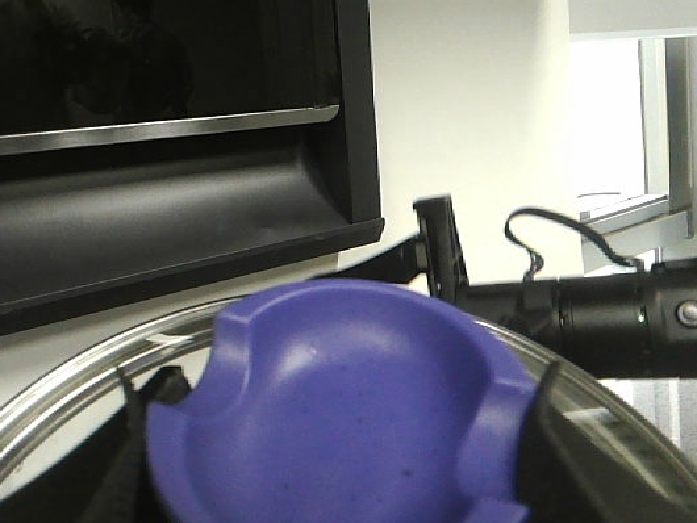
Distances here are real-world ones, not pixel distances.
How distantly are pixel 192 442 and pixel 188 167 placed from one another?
1.538 ft

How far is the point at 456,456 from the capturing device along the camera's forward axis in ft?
0.335

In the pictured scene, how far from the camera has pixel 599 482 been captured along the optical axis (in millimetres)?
89

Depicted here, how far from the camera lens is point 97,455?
0.089 meters

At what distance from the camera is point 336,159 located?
1.899 ft

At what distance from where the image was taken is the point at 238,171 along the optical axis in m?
0.567

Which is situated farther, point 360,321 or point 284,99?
point 284,99

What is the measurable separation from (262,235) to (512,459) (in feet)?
1.523

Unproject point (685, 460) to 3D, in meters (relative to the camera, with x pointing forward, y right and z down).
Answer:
(0.182, 0.092, 0.054)

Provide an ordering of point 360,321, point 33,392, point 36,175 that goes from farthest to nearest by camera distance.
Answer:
point 36,175 > point 33,392 > point 360,321

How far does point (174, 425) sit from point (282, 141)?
1.681 ft

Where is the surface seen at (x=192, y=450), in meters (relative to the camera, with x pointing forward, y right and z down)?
(0.098, -0.023, 0.028)

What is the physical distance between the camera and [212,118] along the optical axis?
1.632 feet

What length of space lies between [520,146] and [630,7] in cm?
37.4

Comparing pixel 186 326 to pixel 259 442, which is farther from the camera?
pixel 186 326

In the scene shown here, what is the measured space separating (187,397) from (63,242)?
40.2cm

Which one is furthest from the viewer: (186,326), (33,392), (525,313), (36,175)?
(36,175)

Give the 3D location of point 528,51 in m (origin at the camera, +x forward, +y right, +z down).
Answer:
(0.793, 0.221, -0.258)

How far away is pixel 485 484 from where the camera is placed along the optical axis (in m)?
0.097

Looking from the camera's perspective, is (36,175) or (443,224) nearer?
(443,224)

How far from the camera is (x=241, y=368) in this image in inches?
4.40

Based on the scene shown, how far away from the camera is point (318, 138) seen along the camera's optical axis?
1.925ft
